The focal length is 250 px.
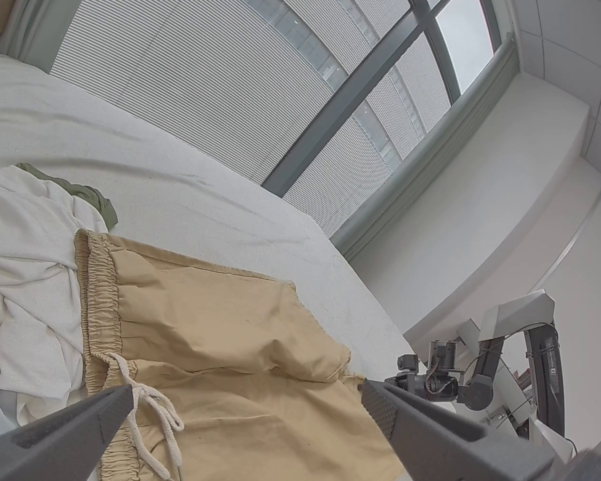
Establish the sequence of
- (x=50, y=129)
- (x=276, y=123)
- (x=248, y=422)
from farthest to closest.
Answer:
1. (x=276, y=123)
2. (x=50, y=129)
3. (x=248, y=422)

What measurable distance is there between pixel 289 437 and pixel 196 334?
173 mm

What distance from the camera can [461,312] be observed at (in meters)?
1.989

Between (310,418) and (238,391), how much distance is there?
0.443 feet

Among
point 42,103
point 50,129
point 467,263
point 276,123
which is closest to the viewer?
point 50,129

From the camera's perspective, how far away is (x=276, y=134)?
1411 millimetres

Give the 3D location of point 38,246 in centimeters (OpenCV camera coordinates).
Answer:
(-22.7, -0.1, 14.0)

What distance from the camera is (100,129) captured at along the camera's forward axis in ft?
1.603

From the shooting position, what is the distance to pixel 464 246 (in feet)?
5.964

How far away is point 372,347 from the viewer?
0.690 metres

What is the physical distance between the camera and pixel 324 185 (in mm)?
1706

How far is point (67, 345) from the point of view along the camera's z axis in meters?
0.124

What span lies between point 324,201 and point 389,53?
41.34 inches

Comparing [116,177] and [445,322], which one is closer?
[116,177]

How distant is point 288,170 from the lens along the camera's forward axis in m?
1.507

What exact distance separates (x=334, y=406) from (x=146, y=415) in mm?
292

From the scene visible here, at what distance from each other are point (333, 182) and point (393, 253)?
841 millimetres

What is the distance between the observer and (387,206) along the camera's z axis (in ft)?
6.407

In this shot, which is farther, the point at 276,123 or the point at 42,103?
the point at 276,123

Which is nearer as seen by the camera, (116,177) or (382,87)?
(116,177)

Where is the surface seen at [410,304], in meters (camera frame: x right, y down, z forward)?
(0.900, 0.492, 1.928)

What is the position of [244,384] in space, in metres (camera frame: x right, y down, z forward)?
(-0.063, 0.177, 0.268)

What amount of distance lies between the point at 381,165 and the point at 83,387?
1.994 m
